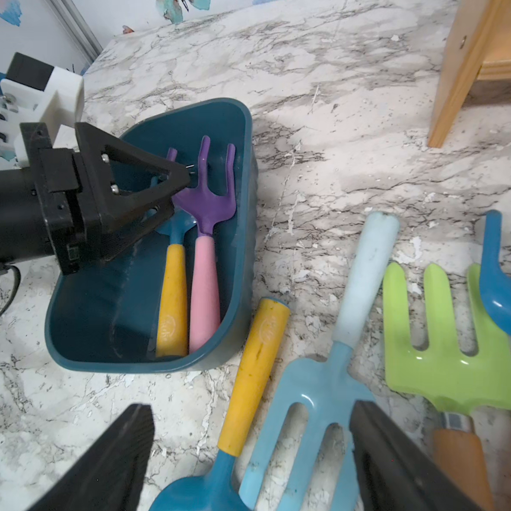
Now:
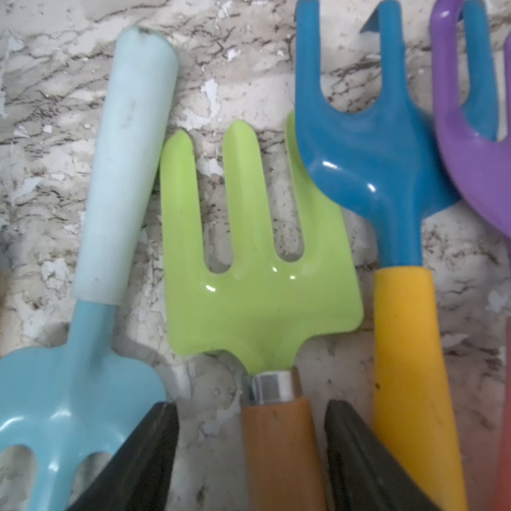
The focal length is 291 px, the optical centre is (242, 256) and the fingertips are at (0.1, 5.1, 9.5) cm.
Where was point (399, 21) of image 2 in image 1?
out of view
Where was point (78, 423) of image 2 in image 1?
[330, 406]
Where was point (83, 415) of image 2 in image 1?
[333, 402]
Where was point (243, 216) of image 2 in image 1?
[436, 323]
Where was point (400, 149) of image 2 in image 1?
out of view
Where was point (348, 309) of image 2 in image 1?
[509, 396]
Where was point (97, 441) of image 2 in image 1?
[337, 418]
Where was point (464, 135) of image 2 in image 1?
out of view
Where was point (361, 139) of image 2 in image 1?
out of view
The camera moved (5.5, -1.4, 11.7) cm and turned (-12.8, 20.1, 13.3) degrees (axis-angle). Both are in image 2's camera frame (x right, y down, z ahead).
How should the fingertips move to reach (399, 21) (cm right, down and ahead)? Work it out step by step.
In image 1: out of view, so can't triangulate
Estimated depth ≈ 10.6 cm
Right of the camera ≈ 5.7 cm
Down from the camera ≈ -8.0 cm
Offset = (right, down, depth) - fingertips = (5.7, -8.0, 10.6) - (0.1, 5.1, 9.5) = (5.6, -13.1, 1.1) cm
Would the fingertips close on that exact spot? no
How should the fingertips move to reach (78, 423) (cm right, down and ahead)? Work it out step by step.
In image 1: (330, 406)
Lens distortion: small
Corrected for the turn = (330, 406) rotated by (12.8, -20.1, -13.3) degrees = (244, 316)
Disparity in x = 244 - 78 = 166 px
Pixels from centre = 244 - 242 = 2 px
Depth = (focal length * move right - pixels from centre * move ahead) / disparity = (291 * 5.5 - 2 * 11.7) / 166 = (1600.5 - 23.4) / 166 = 1577.1 / 166 = 9.5 cm
Right of the camera ≈ -5.4 cm
Down from the camera ≈ 5.1 cm
Offset = (right, down, depth) - fingertips = (-5.4, 5.1, 9.5) - (0.1, 5.1, 9.5) = (-5.5, 0.0, 0.0) cm
Would the fingertips close on that exact spot? no
